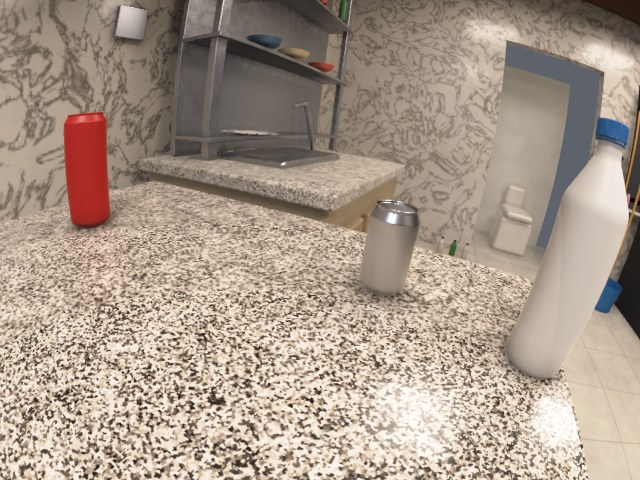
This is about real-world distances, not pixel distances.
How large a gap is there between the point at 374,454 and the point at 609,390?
2115 mm

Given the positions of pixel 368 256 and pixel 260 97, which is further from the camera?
pixel 260 97

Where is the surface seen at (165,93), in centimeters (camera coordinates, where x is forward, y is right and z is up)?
(123.0, -74.1, 70.3)

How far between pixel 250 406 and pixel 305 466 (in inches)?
2.68

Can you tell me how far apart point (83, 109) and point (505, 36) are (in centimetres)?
332.7

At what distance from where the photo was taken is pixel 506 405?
0.23m

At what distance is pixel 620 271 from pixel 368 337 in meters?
3.75

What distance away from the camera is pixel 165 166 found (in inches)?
41.89

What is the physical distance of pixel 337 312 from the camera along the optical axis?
35.9 centimetres

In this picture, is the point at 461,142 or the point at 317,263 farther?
the point at 461,142

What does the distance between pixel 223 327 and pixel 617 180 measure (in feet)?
1.39

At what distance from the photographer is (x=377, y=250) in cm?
37.9

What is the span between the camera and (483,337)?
1.083ft

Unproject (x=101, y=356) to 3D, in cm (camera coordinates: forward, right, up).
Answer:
(22.6, -20.8, -11.1)

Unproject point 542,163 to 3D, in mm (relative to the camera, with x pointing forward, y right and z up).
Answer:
(3094, 2814, 967)

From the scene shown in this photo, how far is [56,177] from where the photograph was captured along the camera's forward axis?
859 millimetres

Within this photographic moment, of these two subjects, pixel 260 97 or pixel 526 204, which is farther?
pixel 526 204

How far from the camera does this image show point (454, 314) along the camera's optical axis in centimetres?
37.5

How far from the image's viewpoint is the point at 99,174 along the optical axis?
46.0 cm

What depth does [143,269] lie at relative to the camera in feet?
1.26

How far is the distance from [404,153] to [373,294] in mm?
2826

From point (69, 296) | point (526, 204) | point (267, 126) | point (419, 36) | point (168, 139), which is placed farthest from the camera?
point (526, 204)

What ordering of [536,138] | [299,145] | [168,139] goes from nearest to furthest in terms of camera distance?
1. [168,139]
2. [299,145]
3. [536,138]
